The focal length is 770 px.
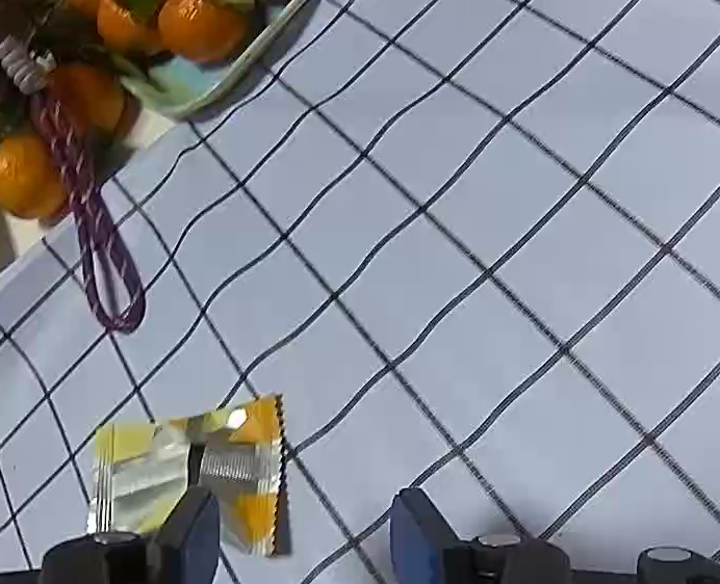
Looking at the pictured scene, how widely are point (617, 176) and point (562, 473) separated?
89mm

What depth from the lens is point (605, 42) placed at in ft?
0.80

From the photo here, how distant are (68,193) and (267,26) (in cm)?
12.2

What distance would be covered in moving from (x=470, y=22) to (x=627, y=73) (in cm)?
6.8

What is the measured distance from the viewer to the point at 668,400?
18.9 centimetres

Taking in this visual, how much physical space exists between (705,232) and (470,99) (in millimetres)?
96

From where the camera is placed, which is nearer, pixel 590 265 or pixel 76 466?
pixel 590 265

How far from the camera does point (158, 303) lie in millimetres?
296

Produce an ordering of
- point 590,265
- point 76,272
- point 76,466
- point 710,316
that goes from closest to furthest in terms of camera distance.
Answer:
point 710,316 < point 590,265 < point 76,466 < point 76,272

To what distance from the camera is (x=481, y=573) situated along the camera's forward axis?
9.5cm

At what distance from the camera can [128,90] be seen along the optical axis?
1.136 feet

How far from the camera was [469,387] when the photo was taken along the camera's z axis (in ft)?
0.72

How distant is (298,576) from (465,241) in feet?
0.37

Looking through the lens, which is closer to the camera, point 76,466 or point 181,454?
point 181,454

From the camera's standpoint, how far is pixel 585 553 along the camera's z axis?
0.601 feet

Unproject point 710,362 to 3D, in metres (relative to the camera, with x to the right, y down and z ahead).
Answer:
(0.091, 0.018, 0.187)

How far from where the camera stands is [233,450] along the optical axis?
0.24 meters

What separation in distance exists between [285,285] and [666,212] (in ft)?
0.42

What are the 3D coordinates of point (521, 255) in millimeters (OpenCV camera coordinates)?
(48, -11, 227)

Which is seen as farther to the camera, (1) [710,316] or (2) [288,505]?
(2) [288,505]

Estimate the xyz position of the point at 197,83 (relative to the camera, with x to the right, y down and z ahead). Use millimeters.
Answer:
(-72, -94, 335)

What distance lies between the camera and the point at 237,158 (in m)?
0.30

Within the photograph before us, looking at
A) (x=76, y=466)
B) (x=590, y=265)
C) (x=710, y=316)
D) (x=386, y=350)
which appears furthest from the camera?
(x=76, y=466)
